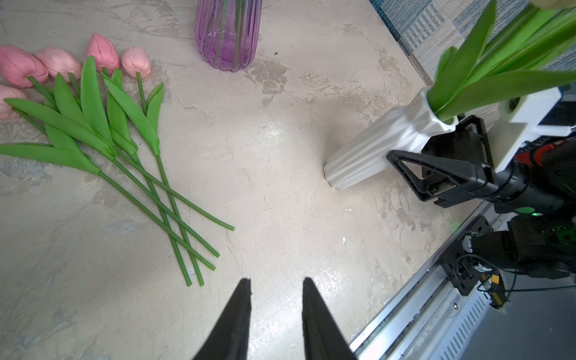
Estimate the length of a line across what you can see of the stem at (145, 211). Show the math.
Real size ≈ 17.5 cm
Edges: (99, 172), (214, 269)
Apparent size = √((214 − 99)² + (269 − 172)²) = 150 px
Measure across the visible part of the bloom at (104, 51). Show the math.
Real size ≈ 2.9 cm
Edges: (95, 59), (113, 45)
Apparent size = √((113 − 95)² + (59 − 45)²) = 23 px
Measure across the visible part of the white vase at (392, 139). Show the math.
Real size ≈ 17.5 cm
Edges: (329, 181), (433, 113)
Apparent size = √((433 − 329)² + (181 − 113)²) = 124 px
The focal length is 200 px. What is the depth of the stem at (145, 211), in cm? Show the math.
Distance from the camera = focal length × real size / apparent size = 200 × 17.5 / 150 = 23.3 cm
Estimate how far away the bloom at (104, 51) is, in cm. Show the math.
Distance from the camera = focal length × real size / apparent size = 200 × 2.9 / 23 = 25.2 cm
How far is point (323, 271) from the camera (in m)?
0.30
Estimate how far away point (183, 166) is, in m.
0.28
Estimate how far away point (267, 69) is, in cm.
40.3
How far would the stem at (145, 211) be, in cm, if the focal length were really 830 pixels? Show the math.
Distance from the camera = focal length × real size / apparent size = 830 × 17.5 / 150 = 96.8 cm
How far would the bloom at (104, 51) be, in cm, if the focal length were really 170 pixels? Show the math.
Distance from the camera = focal length × real size / apparent size = 170 × 2.9 / 23 = 21.4 cm
